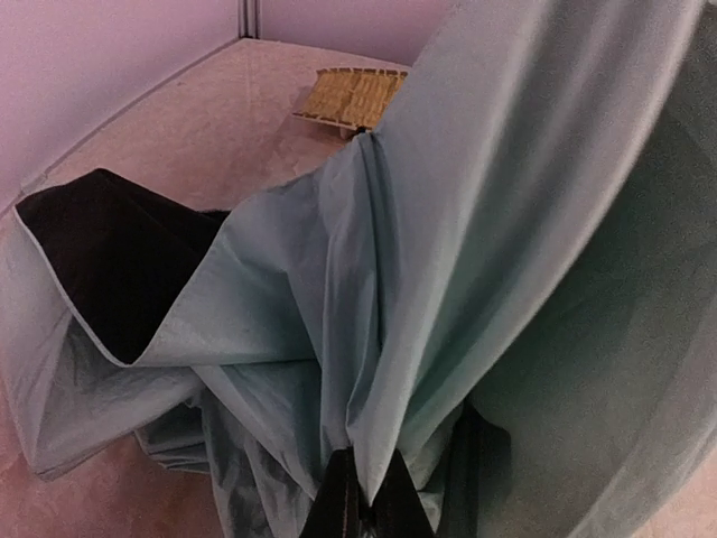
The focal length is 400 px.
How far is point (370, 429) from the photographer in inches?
3.13

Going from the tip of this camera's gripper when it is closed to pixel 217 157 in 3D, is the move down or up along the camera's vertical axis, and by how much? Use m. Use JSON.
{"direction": "up", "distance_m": 0.161}

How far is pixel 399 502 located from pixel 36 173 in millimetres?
506

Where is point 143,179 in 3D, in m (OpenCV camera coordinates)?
(-0.206, -0.086, 0.334)

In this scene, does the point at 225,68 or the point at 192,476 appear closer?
the point at 192,476

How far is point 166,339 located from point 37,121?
391mm

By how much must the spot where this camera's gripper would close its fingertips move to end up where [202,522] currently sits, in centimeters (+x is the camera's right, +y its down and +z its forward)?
(-8.5, 8.4, 7.6)

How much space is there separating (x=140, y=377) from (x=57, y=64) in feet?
1.274

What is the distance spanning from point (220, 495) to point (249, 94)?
17.29 inches

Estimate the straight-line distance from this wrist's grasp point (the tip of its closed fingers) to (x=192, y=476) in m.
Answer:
0.146

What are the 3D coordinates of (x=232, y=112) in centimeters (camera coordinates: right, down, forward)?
(-14.7, -18.2, 41.9)

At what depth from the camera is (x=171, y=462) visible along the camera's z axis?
18.8cm

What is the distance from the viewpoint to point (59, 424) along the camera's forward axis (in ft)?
0.602

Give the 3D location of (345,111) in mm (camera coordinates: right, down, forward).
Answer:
(-15, -168, 399)

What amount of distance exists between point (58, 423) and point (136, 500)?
72 mm

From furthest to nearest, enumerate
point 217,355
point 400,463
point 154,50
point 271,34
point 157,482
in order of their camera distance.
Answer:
point 271,34 → point 154,50 → point 157,482 → point 217,355 → point 400,463

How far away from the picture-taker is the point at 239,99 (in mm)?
440

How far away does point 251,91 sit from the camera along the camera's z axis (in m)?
0.455

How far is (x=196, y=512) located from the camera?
0.173 meters

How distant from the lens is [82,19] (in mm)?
319

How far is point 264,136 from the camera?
38.9 centimetres

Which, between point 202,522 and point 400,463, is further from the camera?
point 202,522

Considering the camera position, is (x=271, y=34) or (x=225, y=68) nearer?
(x=225, y=68)

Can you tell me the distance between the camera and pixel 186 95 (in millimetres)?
443

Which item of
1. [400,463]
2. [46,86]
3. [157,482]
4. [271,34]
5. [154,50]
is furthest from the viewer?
[271,34]

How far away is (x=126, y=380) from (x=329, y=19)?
25.40 inches

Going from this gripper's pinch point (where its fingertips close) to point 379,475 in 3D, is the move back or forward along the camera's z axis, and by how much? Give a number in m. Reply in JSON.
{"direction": "back", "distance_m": 0.020}
